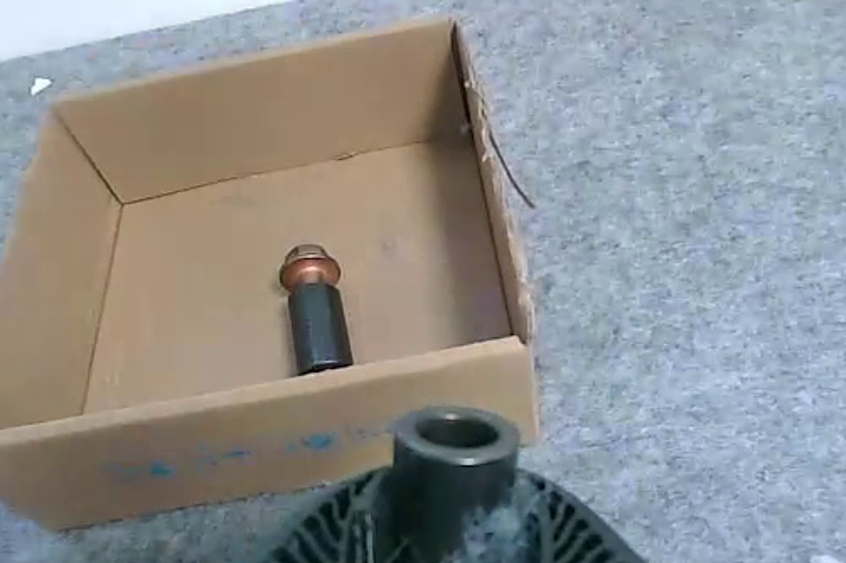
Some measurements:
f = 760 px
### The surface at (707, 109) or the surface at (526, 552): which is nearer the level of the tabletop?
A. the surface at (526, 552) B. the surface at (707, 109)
B

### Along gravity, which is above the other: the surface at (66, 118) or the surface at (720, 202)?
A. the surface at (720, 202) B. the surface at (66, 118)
B

